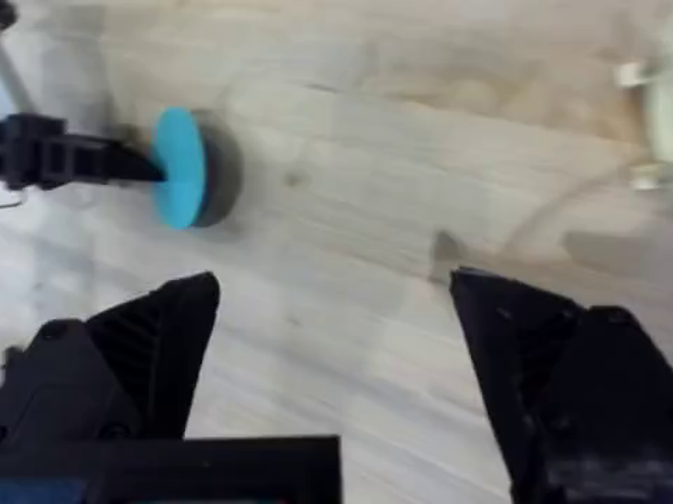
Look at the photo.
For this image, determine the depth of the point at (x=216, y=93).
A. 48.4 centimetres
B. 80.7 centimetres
A
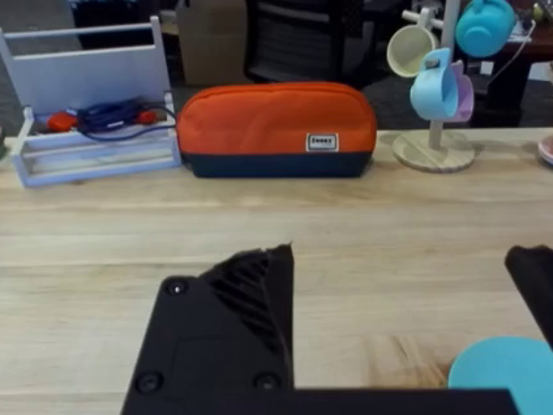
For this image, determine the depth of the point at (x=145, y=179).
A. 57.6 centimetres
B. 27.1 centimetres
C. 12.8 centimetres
A
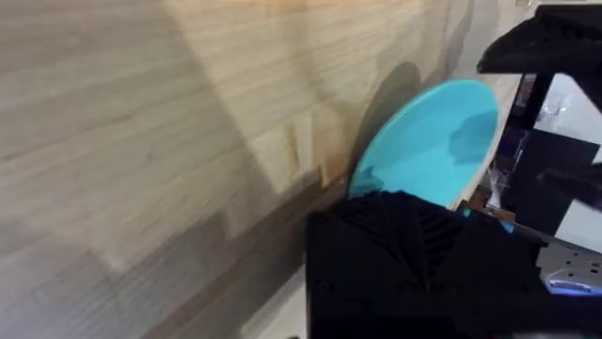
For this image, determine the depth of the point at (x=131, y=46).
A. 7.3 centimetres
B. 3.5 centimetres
A
